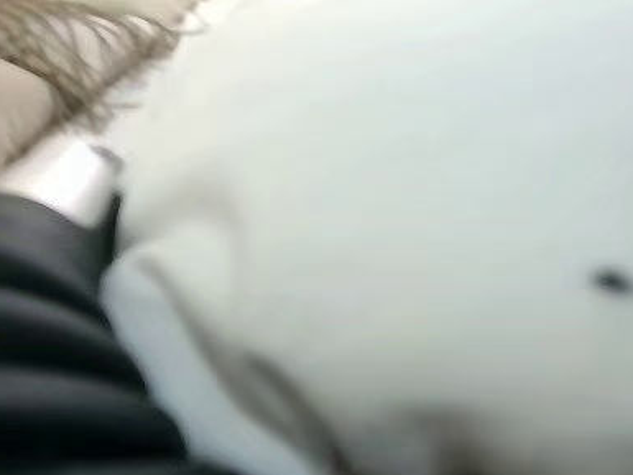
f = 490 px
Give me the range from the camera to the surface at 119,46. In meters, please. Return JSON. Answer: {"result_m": 0.982}
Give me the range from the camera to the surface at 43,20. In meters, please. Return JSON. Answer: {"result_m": 0.916}
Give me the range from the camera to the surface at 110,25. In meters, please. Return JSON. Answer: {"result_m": 1.000}
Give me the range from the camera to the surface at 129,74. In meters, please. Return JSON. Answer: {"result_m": 0.984}
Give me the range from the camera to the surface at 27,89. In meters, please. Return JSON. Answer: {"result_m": 0.805}
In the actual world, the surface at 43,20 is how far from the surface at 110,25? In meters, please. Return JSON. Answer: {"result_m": 0.129}
